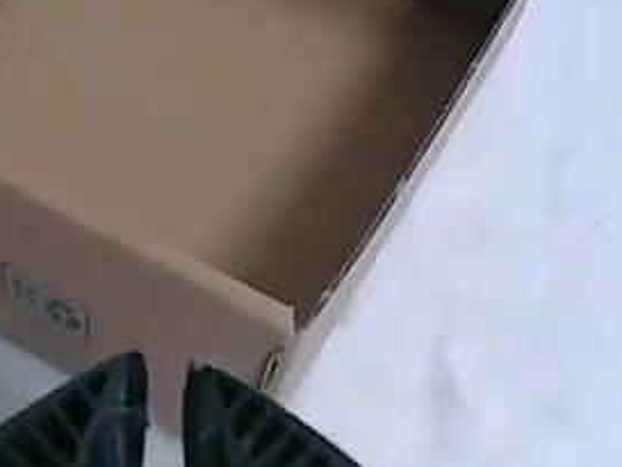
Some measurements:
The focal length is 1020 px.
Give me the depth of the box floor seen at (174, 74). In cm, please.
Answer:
about 26.6 cm
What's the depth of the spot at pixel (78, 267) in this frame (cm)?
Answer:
about 17.2 cm
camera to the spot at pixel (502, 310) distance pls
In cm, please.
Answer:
about 23.8 cm
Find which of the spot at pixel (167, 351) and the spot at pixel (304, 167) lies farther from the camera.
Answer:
the spot at pixel (304, 167)
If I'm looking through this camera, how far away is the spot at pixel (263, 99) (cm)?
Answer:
about 26.5 cm
